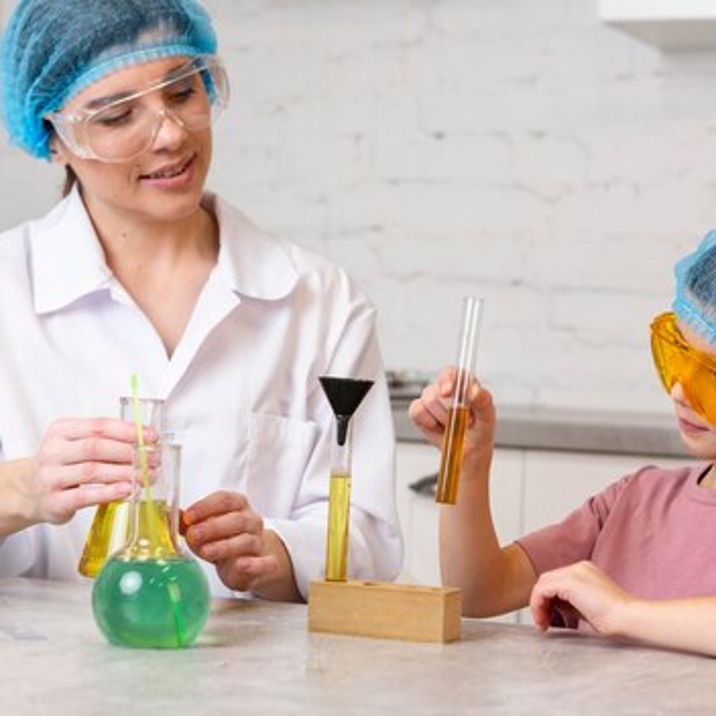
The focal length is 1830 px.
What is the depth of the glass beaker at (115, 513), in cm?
185.3
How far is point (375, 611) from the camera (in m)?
1.657
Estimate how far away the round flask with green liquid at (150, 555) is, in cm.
156.9
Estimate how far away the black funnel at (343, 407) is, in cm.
167.6
